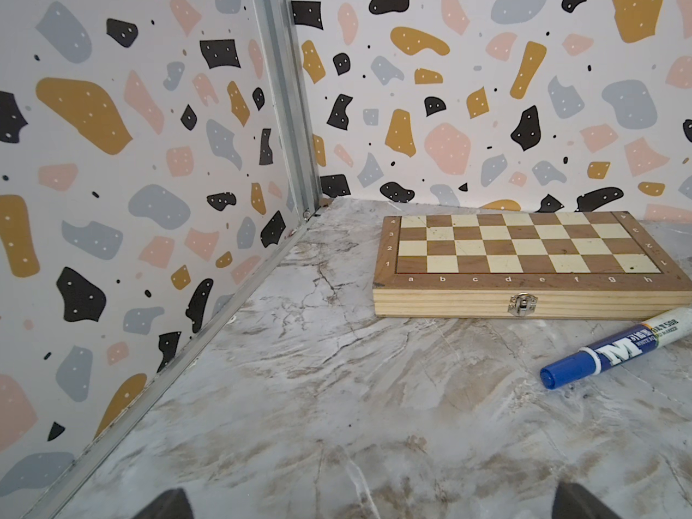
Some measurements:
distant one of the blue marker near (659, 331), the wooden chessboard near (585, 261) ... The wooden chessboard
